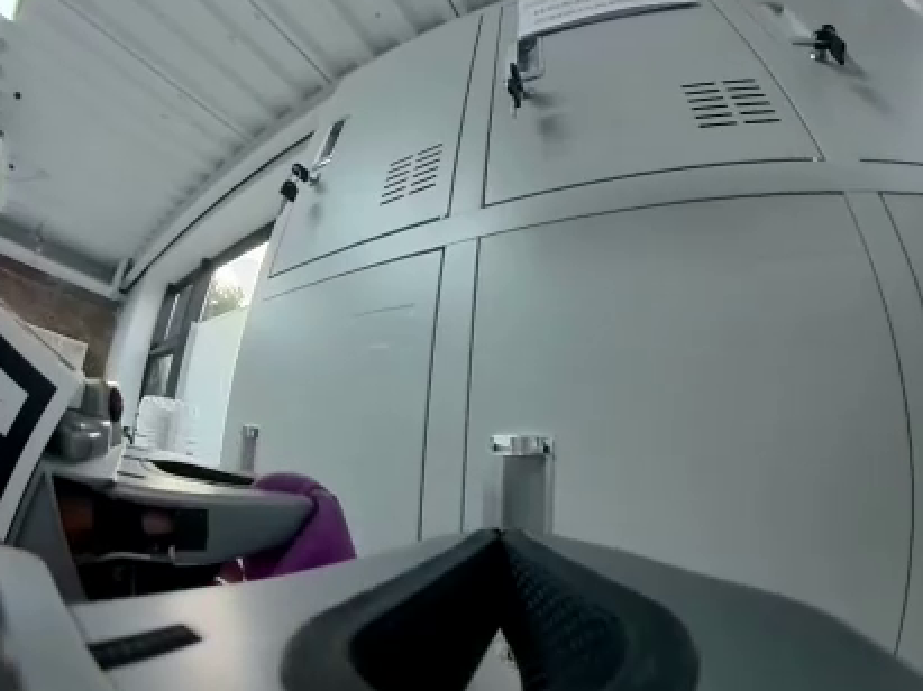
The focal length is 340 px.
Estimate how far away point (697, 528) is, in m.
0.149
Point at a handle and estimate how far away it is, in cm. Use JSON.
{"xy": [519, 485], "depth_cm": 18.8}
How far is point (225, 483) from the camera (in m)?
0.155
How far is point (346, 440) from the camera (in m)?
0.243
